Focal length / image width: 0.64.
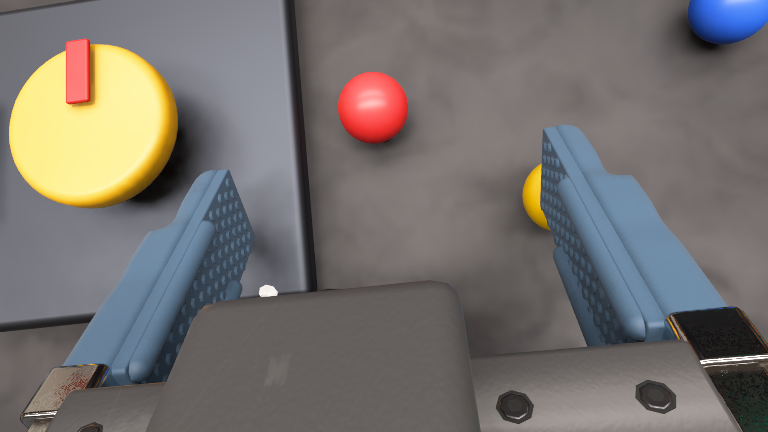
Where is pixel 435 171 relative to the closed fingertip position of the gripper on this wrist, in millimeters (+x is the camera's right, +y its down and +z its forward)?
(19, -8, 32)

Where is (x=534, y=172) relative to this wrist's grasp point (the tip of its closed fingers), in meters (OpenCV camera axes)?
(0.050, -0.005, 0.011)

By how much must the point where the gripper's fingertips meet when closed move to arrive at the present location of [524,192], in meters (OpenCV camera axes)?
(0.047, 0.001, 0.013)

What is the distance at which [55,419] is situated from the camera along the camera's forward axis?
7.5cm

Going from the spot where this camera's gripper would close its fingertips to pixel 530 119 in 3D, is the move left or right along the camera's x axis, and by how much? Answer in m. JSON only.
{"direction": "right", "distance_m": 0.055}

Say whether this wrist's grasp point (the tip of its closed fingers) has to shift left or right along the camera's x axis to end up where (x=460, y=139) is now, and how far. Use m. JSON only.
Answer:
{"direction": "right", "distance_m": 0.028}

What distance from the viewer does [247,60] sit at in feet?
0.620

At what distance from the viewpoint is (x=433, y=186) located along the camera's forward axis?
7.44 inches

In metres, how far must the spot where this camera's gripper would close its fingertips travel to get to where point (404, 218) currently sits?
0.033

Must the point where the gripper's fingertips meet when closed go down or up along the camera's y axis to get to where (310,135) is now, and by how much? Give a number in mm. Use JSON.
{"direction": "up", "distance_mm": 22}

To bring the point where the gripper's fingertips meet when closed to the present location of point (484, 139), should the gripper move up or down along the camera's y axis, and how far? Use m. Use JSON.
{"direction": "up", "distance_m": 0.020}

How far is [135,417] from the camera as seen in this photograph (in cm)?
7.4

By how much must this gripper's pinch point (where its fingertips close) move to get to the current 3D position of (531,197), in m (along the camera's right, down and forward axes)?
(0.048, 0.003, 0.009)

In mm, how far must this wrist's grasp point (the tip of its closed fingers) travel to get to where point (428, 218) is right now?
35

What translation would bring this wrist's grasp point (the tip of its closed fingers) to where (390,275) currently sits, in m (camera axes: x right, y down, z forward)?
(0.001, 0.032, 0.028)

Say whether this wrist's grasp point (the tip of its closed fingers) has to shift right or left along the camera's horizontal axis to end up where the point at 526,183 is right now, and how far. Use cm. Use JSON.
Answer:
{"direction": "right", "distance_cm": 4.8}

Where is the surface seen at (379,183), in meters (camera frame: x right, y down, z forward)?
(-0.002, -0.012, 0.191)

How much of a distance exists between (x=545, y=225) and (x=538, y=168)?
19 millimetres
